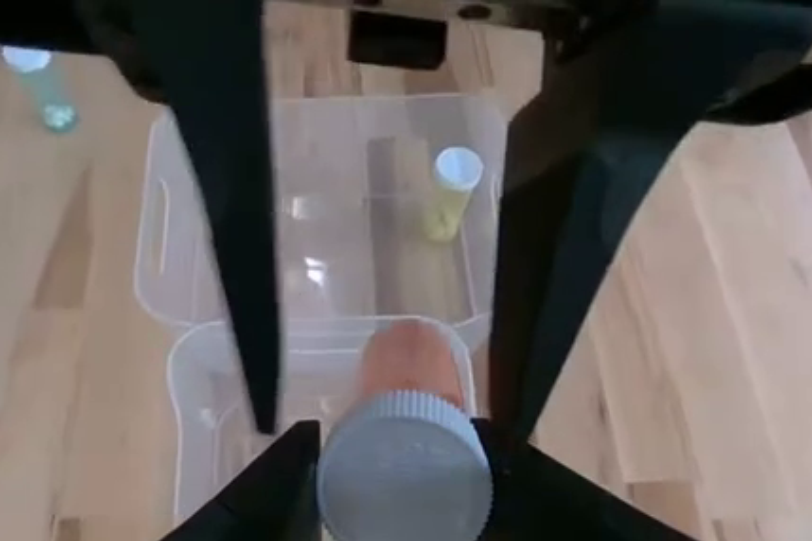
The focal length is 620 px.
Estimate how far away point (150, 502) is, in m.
0.328
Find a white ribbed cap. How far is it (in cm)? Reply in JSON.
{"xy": [402, 470], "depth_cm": 8.9}
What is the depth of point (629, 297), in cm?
38.3
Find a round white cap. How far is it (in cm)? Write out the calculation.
Position in the image: (457, 161)
Opposite edges: (436, 168), (483, 168)
Apparent size = 483 - 436 = 47 px
Physical size ≈ 2.7 cm
Depth = focal length * physical size / apparent size = 620 * 2.7 / 47 = 35.6 cm
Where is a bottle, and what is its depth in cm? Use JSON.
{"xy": [57, 120], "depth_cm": 42.4}
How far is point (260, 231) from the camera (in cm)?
9.5
